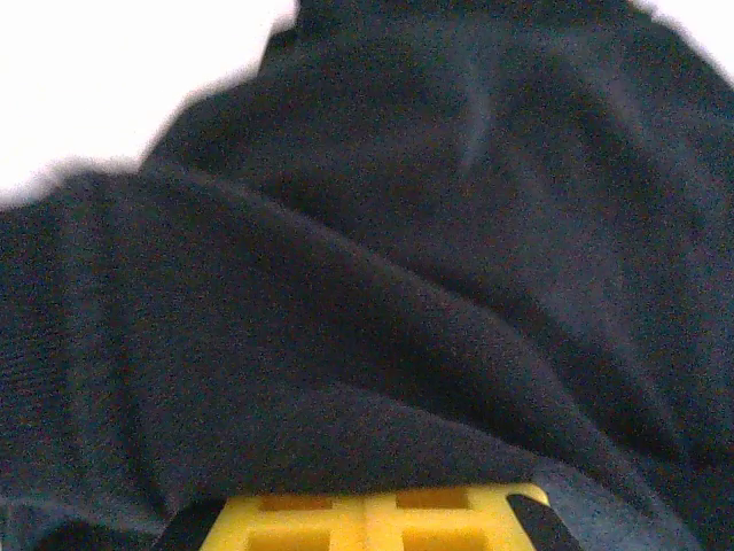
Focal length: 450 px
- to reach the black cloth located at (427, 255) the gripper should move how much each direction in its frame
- 0.8 inches right, 0.7 inches up, 2.3 inches forward
